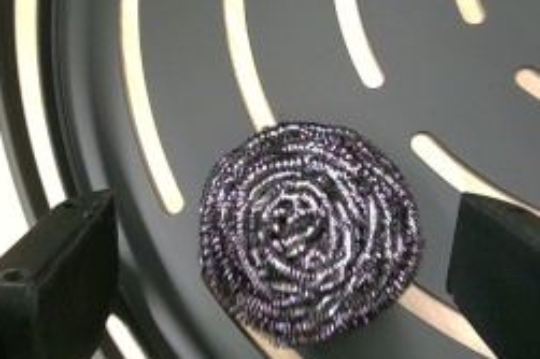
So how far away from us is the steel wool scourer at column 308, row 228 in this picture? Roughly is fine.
The steel wool scourer at column 308, row 228 sits about 11 cm away.

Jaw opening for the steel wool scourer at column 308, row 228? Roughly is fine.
About 6 cm, judging by the image.

